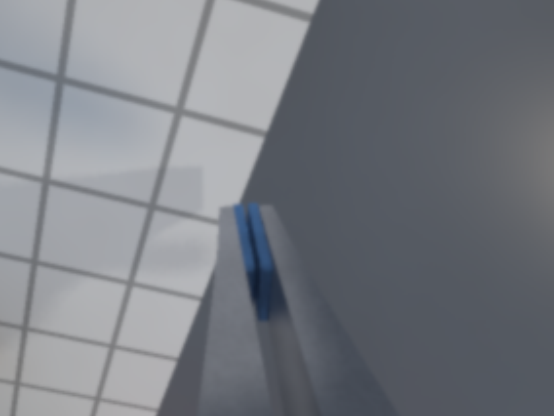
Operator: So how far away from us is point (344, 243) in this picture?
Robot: 13.0 cm
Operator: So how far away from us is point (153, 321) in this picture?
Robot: 13.6 cm
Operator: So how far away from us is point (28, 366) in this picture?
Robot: 14.0 cm
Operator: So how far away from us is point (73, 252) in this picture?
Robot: 11.8 cm
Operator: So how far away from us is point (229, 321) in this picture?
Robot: 6.1 cm
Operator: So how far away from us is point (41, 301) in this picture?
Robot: 12.6 cm
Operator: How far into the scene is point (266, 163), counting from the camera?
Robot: 11.2 cm
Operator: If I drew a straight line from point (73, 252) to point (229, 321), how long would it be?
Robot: 7.6 cm
